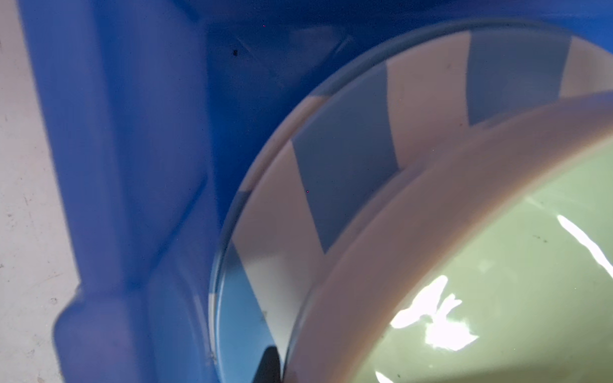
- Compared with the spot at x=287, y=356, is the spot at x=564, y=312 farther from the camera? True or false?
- true
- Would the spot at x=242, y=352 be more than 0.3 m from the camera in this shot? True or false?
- false
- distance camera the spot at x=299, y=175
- Roughly 0.112 m from the viewpoint.
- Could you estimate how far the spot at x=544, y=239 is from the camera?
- 0.124 m.
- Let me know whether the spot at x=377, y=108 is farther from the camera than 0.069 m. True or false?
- true
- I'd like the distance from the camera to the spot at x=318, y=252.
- It's about 0.125 m away.
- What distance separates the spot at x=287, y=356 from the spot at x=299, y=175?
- Approximately 0.051 m.
